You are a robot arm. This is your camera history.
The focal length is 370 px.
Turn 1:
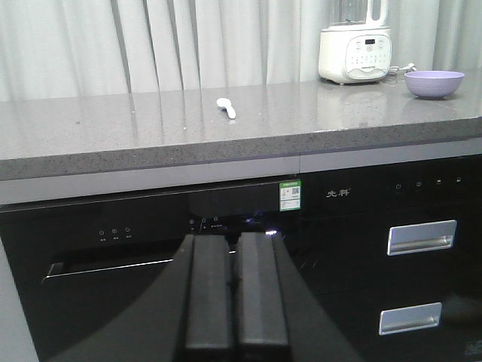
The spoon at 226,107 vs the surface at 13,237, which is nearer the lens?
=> The surface at 13,237
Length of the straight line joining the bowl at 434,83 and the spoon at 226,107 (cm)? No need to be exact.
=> 50 centimeters
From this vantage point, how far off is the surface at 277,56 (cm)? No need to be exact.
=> 129 centimeters
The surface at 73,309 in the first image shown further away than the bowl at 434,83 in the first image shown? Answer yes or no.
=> No
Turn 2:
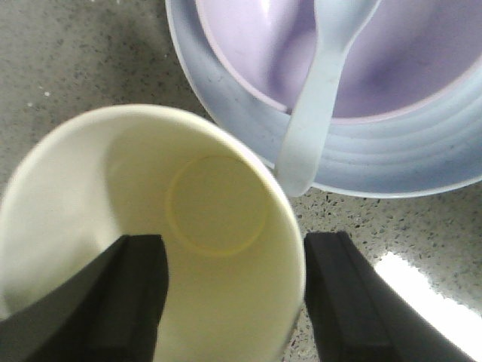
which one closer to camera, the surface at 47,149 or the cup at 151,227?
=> The surface at 47,149
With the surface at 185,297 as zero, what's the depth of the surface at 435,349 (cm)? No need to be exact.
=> -9 centimeters
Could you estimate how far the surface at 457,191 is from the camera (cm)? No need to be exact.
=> 22 centimeters
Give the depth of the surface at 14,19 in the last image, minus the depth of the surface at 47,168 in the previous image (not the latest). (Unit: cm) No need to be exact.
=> -43 centimeters
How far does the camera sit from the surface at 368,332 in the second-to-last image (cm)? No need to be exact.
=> 93 centimeters
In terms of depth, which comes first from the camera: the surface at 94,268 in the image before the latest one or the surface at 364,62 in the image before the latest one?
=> The surface at 94,268 in the image before the latest one
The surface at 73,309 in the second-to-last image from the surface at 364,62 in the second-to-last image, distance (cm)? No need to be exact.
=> 102 centimeters
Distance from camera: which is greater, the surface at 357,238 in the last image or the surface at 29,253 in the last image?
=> The surface at 357,238 in the last image
